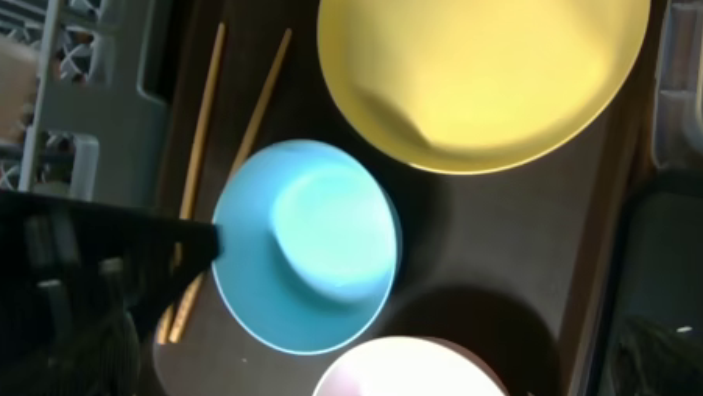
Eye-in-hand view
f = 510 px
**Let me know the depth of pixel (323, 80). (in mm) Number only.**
334

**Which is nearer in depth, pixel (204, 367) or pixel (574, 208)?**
pixel (574, 208)

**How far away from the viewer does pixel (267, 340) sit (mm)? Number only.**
297

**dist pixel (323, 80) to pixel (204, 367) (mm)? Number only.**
220

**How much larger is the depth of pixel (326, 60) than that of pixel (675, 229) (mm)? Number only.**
65

